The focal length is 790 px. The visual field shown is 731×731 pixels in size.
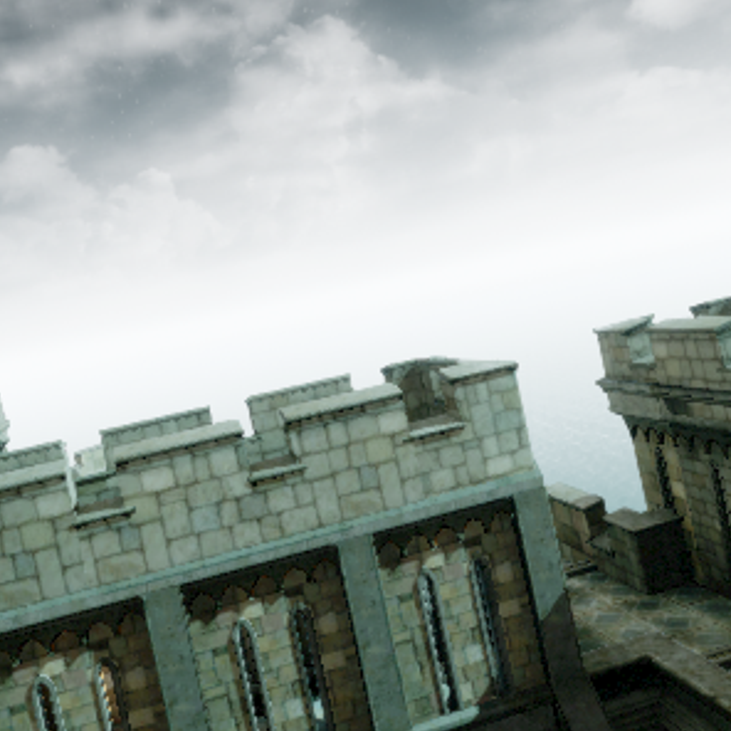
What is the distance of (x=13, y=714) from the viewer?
12.2 m

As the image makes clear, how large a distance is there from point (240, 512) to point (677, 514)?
11.0 meters

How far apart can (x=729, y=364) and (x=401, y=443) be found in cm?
697

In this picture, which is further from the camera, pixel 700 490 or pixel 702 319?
pixel 700 490

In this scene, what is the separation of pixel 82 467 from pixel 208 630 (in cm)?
4139

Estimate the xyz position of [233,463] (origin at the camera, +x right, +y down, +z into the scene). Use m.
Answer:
(-2.18, 1.55, 12.74)

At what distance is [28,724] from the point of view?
12.3 meters

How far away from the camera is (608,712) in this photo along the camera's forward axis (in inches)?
577

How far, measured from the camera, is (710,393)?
1622cm

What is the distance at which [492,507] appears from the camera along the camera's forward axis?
46.3 ft

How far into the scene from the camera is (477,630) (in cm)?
1417

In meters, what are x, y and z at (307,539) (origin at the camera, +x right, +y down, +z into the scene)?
(-1.00, 2.81, 13.07)

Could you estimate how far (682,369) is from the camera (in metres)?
17.0

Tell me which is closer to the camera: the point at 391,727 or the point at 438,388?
the point at 391,727

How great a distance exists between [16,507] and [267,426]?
5.61 meters

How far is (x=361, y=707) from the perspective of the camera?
1368 centimetres

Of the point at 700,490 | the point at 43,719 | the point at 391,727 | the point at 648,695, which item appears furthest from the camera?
the point at 700,490

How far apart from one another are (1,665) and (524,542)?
28.6ft

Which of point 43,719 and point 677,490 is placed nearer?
point 43,719

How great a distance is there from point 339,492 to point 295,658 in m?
2.83

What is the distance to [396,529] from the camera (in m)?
13.6

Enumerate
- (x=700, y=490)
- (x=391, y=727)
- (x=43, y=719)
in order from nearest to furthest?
(x=43, y=719) → (x=391, y=727) → (x=700, y=490)

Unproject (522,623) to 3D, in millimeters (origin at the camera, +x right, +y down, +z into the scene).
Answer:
(2655, 4455, 14382)
